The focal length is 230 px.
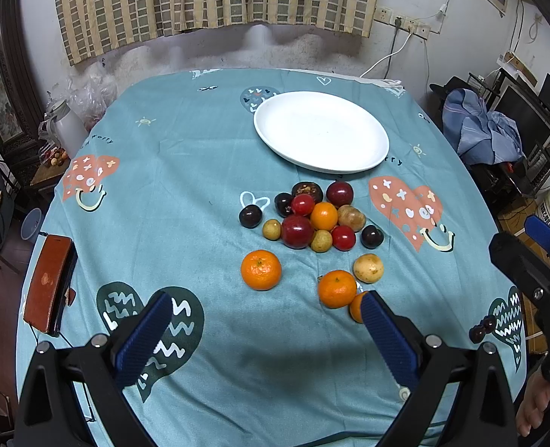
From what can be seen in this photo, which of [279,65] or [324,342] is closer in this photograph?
[324,342]

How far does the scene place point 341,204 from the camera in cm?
31.3

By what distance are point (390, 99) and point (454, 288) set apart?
1.692ft

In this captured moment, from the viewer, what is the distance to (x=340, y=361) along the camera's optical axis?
0.217m

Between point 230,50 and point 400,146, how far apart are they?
36.29 inches

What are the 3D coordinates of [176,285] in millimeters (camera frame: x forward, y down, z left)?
(255, 75, 118)

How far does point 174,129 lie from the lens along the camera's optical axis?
40.4 cm

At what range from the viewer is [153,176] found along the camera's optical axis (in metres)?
0.338

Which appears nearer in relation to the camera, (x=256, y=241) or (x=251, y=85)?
(x=256, y=241)

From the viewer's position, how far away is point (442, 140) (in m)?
0.463

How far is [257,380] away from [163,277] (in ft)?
0.539

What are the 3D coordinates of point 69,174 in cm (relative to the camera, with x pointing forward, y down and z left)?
(32.0, -10.1, 40.8)

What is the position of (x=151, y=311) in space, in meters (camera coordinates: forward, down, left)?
(0.083, 0.037, 0.052)

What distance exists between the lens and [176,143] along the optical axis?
1.251 feet

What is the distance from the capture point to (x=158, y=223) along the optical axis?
0.296 metres

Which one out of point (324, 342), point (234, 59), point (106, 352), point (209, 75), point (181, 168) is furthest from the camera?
point (234, 59)

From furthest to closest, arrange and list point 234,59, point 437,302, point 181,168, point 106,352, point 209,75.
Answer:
point 234,59 → point 209,75 → point 181,168 → point 437,302 → point 106,352

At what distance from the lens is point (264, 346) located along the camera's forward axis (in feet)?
0.739

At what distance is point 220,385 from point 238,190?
0.849ft

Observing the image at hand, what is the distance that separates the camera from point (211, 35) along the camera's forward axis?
776 mm

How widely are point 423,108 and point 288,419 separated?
63.66 inches

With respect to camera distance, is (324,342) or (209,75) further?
(209,75)

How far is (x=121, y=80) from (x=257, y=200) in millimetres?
1185
